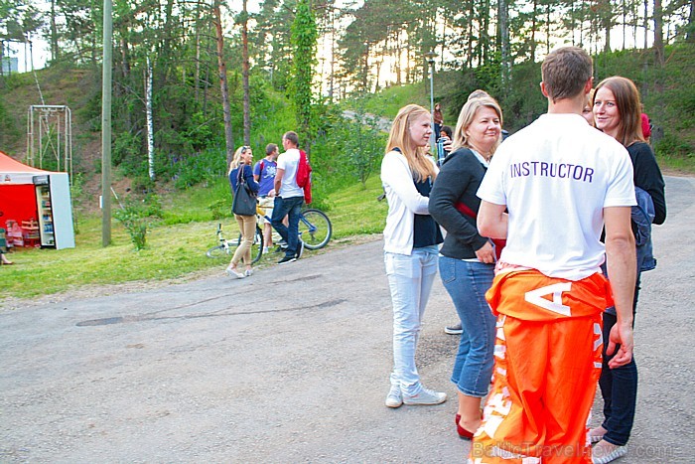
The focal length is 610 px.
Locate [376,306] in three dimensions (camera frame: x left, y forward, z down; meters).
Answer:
(-0.31, 6.46, 0.79)

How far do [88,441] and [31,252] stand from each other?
14.1 meters

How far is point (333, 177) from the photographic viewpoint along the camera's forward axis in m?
26.8

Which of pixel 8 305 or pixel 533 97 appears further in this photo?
pixel 533 97

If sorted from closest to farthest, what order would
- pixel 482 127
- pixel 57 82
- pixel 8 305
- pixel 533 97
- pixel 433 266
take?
pixel 482 127
pixel 433 266
pixel 8 305
pixel 533 97
pixel 57 82

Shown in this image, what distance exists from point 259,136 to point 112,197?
8187mm

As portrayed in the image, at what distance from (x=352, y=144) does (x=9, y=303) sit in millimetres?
15331

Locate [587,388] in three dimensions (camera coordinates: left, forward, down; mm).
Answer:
(-852, 2164, 557)

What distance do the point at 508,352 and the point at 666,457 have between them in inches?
61.3

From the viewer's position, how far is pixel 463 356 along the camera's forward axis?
11.5 ft

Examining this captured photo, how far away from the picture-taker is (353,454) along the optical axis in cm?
336

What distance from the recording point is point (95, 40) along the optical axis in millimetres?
34812

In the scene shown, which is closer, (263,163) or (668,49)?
(263,163)

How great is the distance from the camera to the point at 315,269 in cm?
877

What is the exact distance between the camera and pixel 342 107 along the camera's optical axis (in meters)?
27.8

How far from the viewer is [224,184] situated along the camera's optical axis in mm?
28922

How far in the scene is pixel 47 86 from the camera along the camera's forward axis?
4047cm

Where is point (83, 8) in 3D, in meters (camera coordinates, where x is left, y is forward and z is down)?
(14.82, 34.25, -12.56)

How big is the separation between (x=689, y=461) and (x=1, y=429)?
4.07 metres

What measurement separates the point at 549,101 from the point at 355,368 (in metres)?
2.89

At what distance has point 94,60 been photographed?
35250mm

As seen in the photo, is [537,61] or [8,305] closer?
[8,305]

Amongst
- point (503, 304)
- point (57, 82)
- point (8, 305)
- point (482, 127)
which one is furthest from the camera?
point (57, 82)
